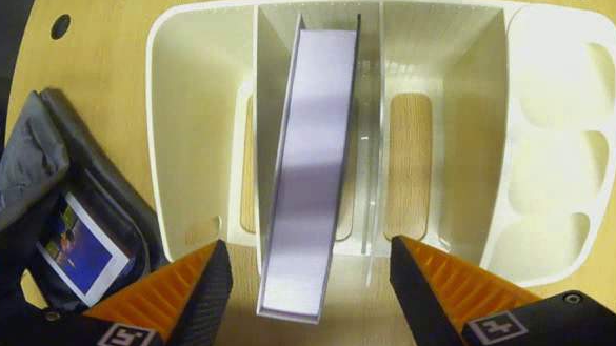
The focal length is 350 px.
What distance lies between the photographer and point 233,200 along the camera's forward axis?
1.249 ft

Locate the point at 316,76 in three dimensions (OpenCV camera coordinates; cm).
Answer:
(0.4, -4.8, 14.2)

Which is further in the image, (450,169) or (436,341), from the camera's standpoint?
(450,169)

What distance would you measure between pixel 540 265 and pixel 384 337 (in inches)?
8.71

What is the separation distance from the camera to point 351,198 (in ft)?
1.151

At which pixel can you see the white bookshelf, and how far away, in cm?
(178, 75), 24.3 cm

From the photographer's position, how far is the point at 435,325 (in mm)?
96

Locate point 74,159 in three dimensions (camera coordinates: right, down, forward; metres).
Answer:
(-0.323, -0.006, 0.388)

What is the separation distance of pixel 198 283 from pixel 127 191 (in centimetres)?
33.8

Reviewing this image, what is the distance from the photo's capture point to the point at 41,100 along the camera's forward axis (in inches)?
15.26

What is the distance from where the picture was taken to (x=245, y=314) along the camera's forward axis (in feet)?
1.266

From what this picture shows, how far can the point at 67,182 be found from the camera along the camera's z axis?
38.3cm

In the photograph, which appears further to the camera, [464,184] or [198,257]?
[464,184]

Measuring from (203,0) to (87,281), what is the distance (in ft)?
1.568

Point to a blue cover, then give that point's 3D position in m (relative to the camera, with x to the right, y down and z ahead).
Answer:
(83, 248), at (-0.305, 0.136, 0.385)

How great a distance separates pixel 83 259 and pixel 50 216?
90 mm

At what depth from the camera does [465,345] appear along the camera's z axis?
0.075 m

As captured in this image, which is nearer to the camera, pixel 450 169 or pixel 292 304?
pixel 292 304

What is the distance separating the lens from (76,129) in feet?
1.318
